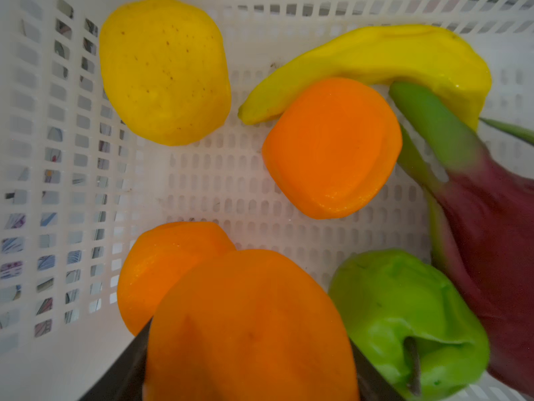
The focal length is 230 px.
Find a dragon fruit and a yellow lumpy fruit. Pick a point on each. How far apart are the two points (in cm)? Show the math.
Dragon fruit: at (508, 261), depth ≈ 9.8 cm
Yellow lumpy fruit: at (163, 72), depth ≈ 11.0 cm
Gap across the image ≈ 17.6 cm
Depth gap = 11.0 - 9.8 = 1.2 cm
Distance = sqrt(gap across the image^2 + depth gap^2) = sqrt(17.6^2 + 1.2^2) = 17.6 cm
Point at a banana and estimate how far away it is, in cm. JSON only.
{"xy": [376, 58], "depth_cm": 13.4}
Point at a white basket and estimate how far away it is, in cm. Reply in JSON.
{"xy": [64, 173], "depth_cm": 12.0}
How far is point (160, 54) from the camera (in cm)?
10.7
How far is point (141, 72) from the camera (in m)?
0.109
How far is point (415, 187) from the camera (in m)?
0.159
